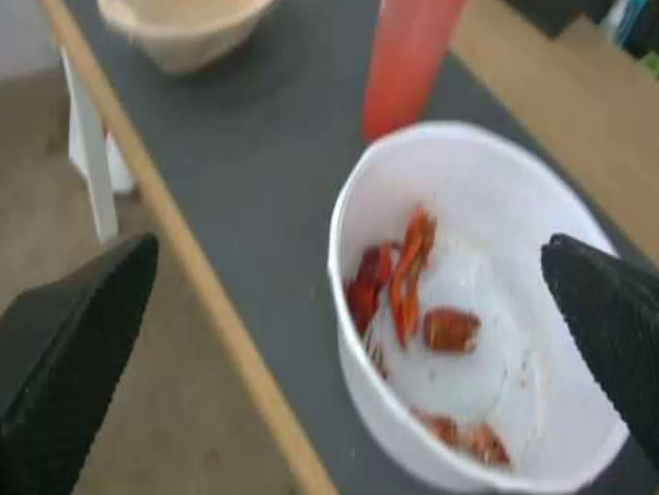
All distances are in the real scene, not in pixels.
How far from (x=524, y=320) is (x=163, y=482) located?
0.91 metres

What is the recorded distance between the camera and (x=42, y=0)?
0.54m

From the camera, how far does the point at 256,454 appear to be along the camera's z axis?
1.11 metres

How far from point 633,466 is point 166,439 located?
96.3cm

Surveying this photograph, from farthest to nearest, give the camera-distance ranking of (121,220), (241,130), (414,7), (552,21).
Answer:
(121,220), (552,21), (241,130), (414,7)

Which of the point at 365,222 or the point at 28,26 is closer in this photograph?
the point at 365,222

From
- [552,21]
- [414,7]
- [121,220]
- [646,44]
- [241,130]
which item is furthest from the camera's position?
[121,220]

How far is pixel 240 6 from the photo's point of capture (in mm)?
546

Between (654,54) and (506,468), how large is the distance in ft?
3.26

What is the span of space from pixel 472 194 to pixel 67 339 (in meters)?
0.40

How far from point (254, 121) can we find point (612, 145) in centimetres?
45.0

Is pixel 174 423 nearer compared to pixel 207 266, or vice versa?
pixel 207 266

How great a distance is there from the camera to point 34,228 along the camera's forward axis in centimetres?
124.0

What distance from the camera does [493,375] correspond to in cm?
41.5

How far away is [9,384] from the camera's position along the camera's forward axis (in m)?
0.07

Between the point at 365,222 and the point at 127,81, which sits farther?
the point at 127,81

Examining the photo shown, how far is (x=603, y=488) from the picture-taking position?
389mm

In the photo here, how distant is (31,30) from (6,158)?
33.2 cm

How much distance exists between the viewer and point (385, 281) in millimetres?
420

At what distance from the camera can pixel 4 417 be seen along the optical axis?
0.214ft

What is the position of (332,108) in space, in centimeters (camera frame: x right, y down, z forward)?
(0.3, -11.9, 52.9)

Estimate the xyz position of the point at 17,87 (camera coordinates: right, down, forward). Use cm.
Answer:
(-100.9, -38.9, 143.8)

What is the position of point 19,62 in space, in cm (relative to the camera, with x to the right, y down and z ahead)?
(-101.5, -45.5, 145.5)
